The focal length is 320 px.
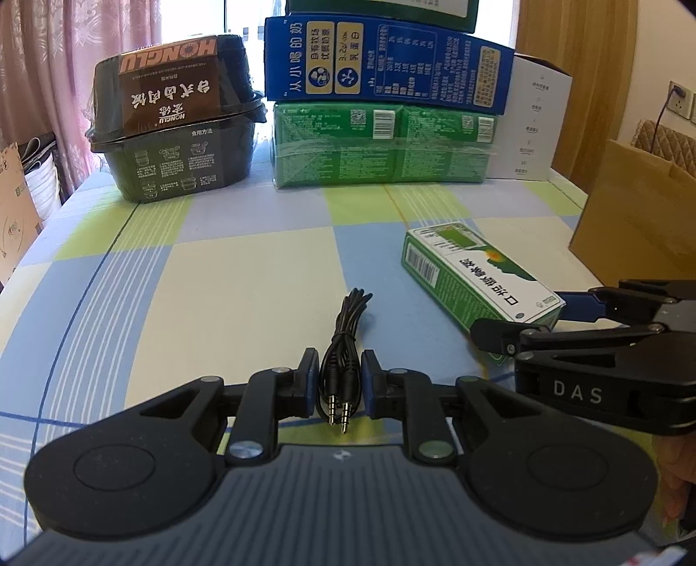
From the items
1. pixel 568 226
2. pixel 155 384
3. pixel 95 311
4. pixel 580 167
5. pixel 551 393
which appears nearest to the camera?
pixel 551 393

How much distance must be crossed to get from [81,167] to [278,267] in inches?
52.48

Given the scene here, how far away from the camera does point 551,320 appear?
17.0 centimetres

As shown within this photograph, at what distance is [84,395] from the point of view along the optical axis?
14.1 centimetres

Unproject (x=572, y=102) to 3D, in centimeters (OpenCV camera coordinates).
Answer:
(53.2, -40.5, 52.5)

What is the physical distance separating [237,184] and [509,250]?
293 mm

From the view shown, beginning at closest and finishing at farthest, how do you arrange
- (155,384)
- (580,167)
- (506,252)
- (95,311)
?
(155,384) < (95,311) < (506,252) < (580,167)

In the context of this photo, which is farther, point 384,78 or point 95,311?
point 384,78

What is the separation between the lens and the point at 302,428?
0.487 feet

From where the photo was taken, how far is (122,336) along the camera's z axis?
178 mm

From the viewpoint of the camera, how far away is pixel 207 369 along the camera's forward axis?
17.0 cm

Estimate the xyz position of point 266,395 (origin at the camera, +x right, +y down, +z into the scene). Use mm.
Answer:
(-21, 32, 82)

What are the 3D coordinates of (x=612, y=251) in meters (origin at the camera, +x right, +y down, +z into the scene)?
(0.255, -0.024, 0.226)

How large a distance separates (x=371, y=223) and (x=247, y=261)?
4.61 inches

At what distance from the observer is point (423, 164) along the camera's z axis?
34.5cm

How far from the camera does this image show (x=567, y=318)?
0.172 metres

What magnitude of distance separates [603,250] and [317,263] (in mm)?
272

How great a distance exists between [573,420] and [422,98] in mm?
331

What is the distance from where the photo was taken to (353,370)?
5.39 inches

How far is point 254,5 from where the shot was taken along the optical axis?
115.4 cm

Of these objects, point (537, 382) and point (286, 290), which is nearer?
point (537, 382)

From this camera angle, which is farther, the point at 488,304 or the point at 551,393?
the point at 488,304

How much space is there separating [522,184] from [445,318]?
31.2 cm
